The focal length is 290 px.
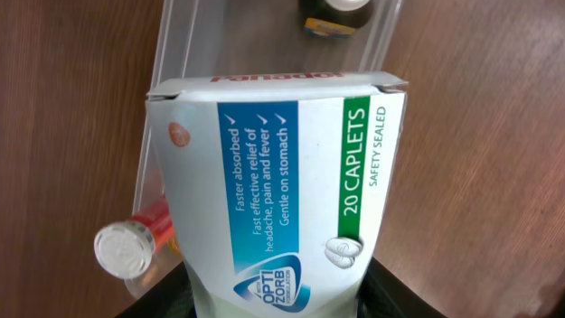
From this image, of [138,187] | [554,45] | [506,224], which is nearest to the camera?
[138,187]

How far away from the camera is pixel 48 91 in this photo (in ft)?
0.96

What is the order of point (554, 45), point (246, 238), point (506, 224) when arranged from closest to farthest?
point (246, 238) < point (554, 45) < point (506, 224)

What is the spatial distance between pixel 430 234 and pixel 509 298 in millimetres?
119

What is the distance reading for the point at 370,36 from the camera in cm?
26.1

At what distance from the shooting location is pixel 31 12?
10.82 inches

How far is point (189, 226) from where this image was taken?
65mm

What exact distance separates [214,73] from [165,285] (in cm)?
23.9

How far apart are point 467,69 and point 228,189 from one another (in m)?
0.28

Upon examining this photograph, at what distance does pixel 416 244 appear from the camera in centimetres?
30.8

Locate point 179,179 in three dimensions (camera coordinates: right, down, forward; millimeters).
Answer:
(-21, 4, 61)

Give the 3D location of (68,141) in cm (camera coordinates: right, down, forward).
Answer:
(-22.5, -1.9, 30.4)

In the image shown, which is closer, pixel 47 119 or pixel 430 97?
pixel 430 97

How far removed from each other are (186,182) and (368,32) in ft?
0.82

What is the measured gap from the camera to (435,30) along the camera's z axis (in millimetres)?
256

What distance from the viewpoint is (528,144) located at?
0.28 m

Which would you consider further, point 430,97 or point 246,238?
point 430,97

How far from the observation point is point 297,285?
69 mm

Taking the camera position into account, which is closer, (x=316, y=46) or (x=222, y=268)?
(x=222, y=268)

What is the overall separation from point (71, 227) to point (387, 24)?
1.288ft

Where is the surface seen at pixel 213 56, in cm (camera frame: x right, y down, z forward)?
(-6.4, -9.6, 27.4)

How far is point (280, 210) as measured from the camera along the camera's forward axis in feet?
0.20

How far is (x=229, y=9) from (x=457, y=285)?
36.5 centimetres
